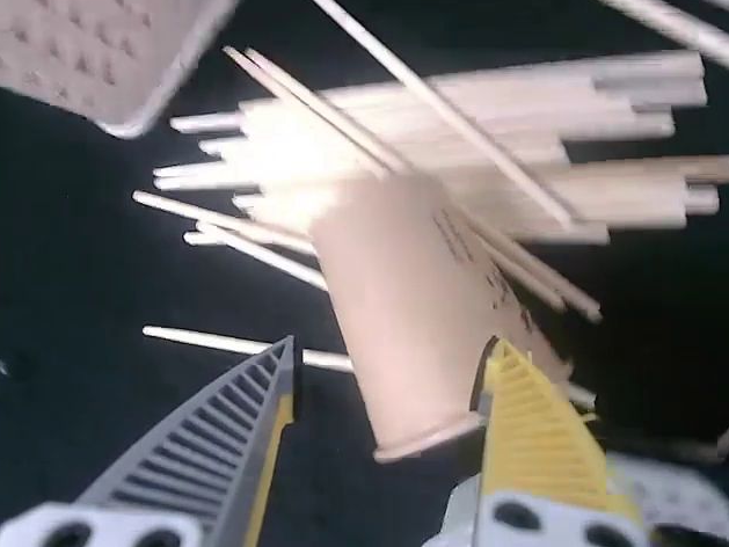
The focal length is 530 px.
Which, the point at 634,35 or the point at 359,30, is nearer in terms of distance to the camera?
the point at 634,35

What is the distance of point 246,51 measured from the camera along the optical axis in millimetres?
269

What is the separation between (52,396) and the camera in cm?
30.3

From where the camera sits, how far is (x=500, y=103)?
229 millimetres

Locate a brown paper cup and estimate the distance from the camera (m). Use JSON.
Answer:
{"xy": [422, 307], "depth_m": 0.167}

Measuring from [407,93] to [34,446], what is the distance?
0.290 meters

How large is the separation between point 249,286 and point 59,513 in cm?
19.7

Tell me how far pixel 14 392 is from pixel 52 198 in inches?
4.65

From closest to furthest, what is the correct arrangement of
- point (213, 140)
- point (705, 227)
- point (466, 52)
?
1. point (705, 227)
2. point (466, 52)
3. point (213, 140)

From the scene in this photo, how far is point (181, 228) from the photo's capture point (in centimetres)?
27.8

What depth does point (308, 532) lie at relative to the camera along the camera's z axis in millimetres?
254

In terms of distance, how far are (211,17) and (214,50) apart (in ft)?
0.053

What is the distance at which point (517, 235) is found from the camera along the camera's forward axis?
0.225 meters

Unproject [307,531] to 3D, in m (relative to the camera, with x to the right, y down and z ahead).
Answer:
(-0.027, 0.123, 0.254)

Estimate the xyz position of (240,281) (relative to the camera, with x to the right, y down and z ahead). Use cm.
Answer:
(-6.3, 0.4, 26.7)

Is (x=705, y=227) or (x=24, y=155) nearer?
(x=705, y=227)

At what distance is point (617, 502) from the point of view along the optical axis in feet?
0.262

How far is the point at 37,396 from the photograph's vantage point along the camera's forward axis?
307 mm
